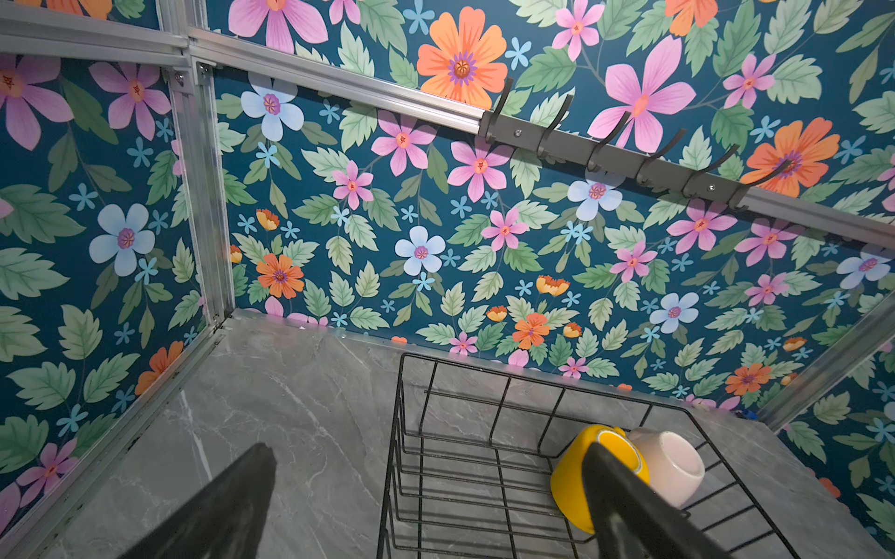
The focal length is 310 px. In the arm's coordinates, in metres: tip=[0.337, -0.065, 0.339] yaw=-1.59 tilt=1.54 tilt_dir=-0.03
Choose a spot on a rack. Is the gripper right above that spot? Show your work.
Rack: at (467, 501)
Going straight down, the gripper lands: below the image
Error right in the image ~ 0.131 m
Error up in the image ~ 0.169 m
Image right, in the arm's axes = (cos(yaw), sin(yaw)) = (cos(-1.59), sin(-1.59)) = (-0.019, -1.000)
Image up, in the arm's axes = (-sin(yaw), cos(yaw)) = (1.000, -0.019)
Move = error right * image right + error up * image up = 0.131 * (-0.019, -1.000) + 0.169 * (1.000, -0.019) = (0.167, -0.134) m
Goal = tip + move = (0.337, -0.065) + (0.167, -0.134) = (0.504, -0.199) m
Length of the move = sqrt(0.167**2 + (-0.134)**2) = 0.214 m
Lined up (within 0.02 m)? 0.214 >= 0.02, so no
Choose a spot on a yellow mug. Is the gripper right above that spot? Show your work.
Yellow mug: at (567, 486)
Going straight down, the gripper lands: below the image
Error right in the image ~ 0.240 m
Error up in the image ~ 0.166 m
Image right, in the arm's axes = (cos(yaw), sin(yaw)) = (cos(-1.59), sin(-1.59)) = (-0.019, -1.000)
Image up, in the arm's axes = (-sin(yaw), cos(yaw)) = (1.000, -0.019)
Move = error right * image right + error up * image up = 0.240 * (-0.019, -1.000) + 0.166 * (1.000, -0.019) = (0.161, -0.243) m
Goal = tip + move = (0.337, -0.065) + (0.161, -0.243) = (0.498, -0.308) m
Length of the move = sqrt(0.161**2 + (-0.243)**2) = 0.291 m
Lined up (within 0.02 m)? 0.291 >= 0.02, so no
